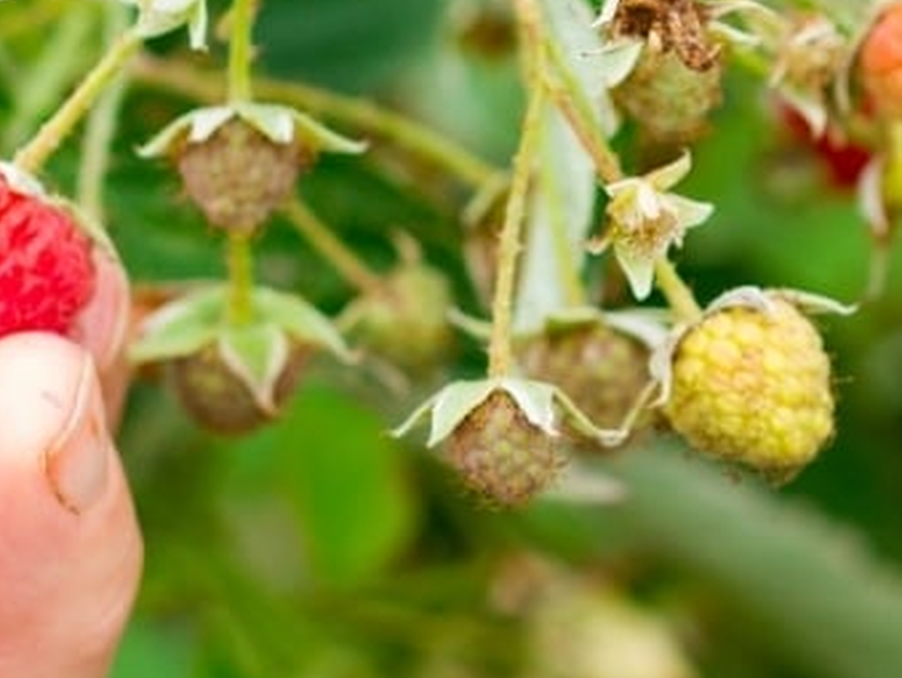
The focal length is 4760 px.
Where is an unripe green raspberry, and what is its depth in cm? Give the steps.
Location: (751, 385)
Endpoints: (727, 300), (783, 481)
Size in the image = √((783 − 727)² + (481 − 300)²) = 189 px
Physical size ≈ 1.6 cm
Distance from the camera = focal length × physical size ÷ size in the image = 4760 × 1.6 ÷ 189 = 40.3 cm
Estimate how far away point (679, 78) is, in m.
0.391
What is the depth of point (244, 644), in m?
0.539
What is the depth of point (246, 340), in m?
0.431
